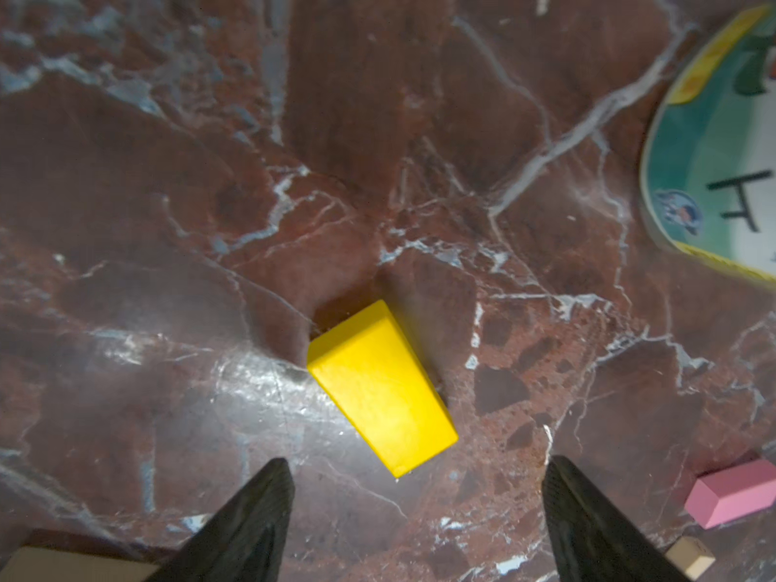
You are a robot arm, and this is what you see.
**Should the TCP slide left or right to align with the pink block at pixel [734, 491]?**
For alignment with the pink block at pixel [734, 491], the direction of travel is right.

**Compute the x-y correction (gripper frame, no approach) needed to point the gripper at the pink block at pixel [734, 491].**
The alignment correction needed for the pink block at pixel [734, 491] in the gripper's frame is 20.3 cm to the right and 11.6 cm down.

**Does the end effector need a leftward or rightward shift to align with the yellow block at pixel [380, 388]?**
Relative to the gripper, the yellow block at pixel [380, 388] is on the left.

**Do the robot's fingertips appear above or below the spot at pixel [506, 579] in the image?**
The robot's fingertips appear above the spot at pixel [506, 579] in the image.

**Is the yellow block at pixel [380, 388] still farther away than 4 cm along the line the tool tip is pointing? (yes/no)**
No.

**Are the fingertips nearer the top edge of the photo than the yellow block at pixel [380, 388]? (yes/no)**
No.

